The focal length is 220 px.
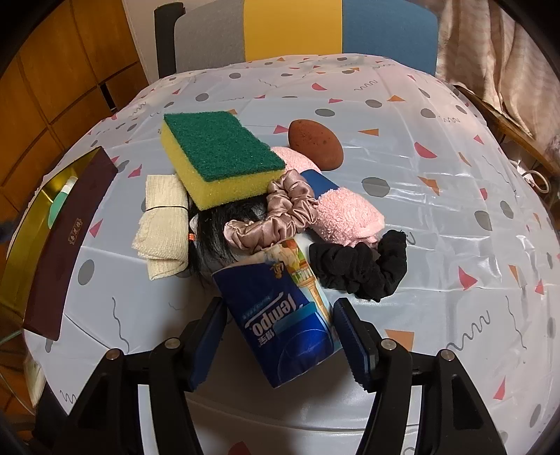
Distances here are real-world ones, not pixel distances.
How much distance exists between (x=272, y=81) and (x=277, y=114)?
0.227m

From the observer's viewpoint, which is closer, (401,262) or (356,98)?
(401,262)

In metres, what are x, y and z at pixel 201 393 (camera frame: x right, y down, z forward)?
(-0.053, 0.103, 0.115)

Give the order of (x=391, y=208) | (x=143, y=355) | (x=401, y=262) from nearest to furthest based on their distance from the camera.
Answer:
(x=143, y=355)
(x=401, y=262)
(x=391, y=208)

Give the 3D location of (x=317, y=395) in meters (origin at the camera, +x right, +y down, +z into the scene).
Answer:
(0.025, 0.098, 0.113)

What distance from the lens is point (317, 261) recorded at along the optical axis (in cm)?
13.6

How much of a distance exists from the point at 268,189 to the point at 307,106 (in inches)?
9.39

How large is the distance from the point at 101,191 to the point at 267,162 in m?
0.258

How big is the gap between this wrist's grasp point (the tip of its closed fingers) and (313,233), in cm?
7.0

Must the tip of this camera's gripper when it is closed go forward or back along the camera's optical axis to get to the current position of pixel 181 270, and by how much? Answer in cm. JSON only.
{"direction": "forward", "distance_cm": 3.0}

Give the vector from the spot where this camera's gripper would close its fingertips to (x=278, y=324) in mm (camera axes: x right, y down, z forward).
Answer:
(-1, 5, -22)

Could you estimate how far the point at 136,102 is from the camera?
17.17 inches

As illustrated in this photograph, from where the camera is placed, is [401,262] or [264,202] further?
[264,202]

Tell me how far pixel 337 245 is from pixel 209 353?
0.093 meters

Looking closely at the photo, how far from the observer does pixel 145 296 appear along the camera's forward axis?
154 millimetres

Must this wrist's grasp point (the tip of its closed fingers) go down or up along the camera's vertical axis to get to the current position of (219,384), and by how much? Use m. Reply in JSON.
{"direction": "down", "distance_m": 0.058}

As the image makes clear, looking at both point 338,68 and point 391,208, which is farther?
point 338,68

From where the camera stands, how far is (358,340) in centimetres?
7.9

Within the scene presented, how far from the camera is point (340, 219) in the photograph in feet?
0.455

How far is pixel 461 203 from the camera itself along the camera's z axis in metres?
0.176

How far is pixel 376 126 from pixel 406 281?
0.232 metres

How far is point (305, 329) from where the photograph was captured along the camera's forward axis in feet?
0.353

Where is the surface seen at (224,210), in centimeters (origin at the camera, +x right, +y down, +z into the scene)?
(-3.7, -2.3, 14.5)

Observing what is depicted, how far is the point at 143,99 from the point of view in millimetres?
433

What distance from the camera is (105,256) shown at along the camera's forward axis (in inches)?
6.96

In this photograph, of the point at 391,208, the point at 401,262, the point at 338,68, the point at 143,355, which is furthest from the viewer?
the point at 338,68

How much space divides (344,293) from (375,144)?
0.202 m
